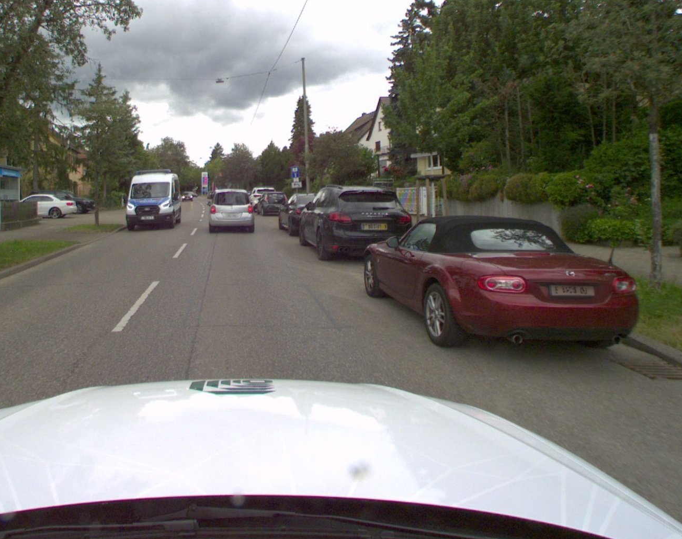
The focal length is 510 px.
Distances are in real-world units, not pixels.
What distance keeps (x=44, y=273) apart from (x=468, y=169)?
50.1 feet

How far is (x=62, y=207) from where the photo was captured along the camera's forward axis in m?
26.2

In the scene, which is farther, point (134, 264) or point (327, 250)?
point (327, 250)

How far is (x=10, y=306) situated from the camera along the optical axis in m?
6.51

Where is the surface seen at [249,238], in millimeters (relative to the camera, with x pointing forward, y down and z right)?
(15539, -916, -2881)

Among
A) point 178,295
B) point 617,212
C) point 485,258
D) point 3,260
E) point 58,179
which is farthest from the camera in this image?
point 58,179

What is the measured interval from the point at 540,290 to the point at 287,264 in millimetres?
6225

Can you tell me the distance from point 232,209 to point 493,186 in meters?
8.26

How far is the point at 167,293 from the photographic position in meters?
7.28

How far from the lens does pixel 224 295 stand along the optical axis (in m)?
7.18

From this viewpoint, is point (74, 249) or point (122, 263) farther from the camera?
point (74, 249)

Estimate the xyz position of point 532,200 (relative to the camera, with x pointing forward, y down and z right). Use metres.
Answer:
(15.28, -1.95, 5.00)

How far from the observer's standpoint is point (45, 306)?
652 centimetres

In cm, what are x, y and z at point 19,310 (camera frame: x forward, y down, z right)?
(623, 61, -431)

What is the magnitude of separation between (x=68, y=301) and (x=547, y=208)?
12331mm

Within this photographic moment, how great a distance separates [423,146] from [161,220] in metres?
11.8

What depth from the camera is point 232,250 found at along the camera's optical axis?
12.4 metres

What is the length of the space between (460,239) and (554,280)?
94 cm

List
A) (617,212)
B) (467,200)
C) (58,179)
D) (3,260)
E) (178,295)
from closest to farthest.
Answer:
(178,295), (3,260), (617,212), (467,200), (58,179)

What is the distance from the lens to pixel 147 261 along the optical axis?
34.8 ft

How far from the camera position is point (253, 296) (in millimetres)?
7222

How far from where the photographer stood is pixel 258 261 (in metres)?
10.7

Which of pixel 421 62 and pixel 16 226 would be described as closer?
pixel 421 62
